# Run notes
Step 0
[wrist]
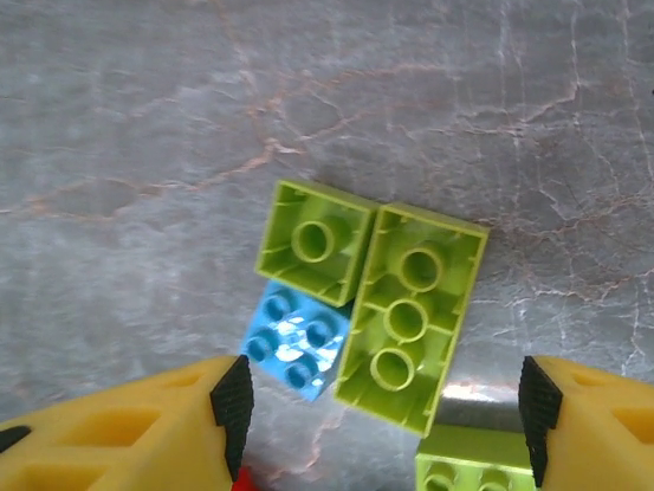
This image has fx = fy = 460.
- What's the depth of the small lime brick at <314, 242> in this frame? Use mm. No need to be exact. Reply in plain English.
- 150mm.
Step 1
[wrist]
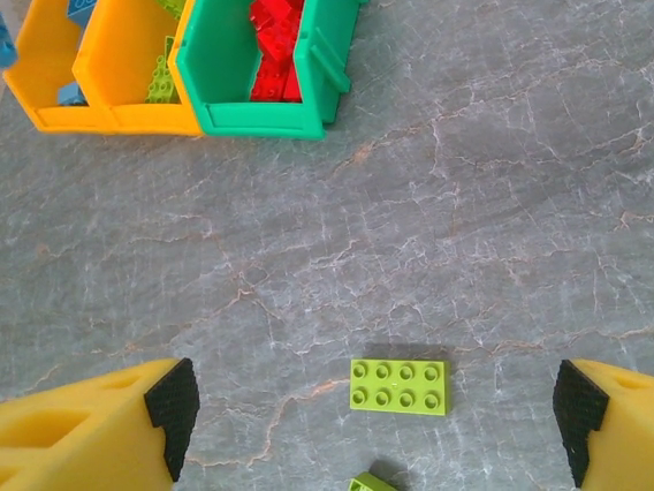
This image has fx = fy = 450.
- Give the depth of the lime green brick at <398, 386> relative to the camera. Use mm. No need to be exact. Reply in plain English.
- Depth: 286mm.
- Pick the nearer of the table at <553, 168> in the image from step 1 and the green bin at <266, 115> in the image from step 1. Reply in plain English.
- The table is in front.
